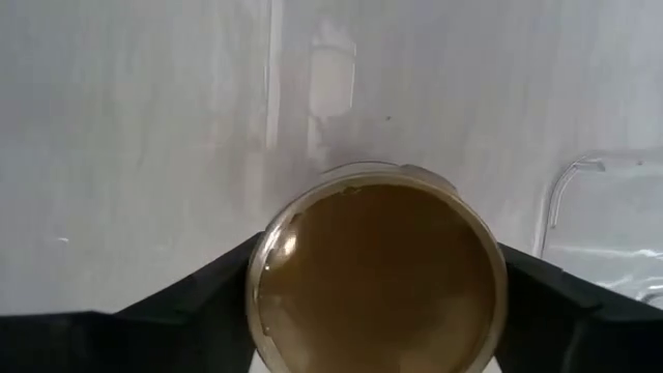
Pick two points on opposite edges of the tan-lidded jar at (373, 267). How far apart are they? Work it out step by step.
Real size: about 5.8 cm
Opposite edges: (250, 267), (505, 267)
Size in pixels = 505 - 250 = 255 px
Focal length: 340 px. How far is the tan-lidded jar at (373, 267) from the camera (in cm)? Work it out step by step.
Depth = focal length * real size / size in pixels = 340 * 5.8 / 255 = 7.7 cm
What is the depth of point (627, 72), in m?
0.173
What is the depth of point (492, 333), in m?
0.077
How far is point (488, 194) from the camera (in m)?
0.184
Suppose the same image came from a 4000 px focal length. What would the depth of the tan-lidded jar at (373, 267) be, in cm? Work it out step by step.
Depth = focal length * real size / size in pixels = 4000 * 5.8 / 255 = 91.0 cm
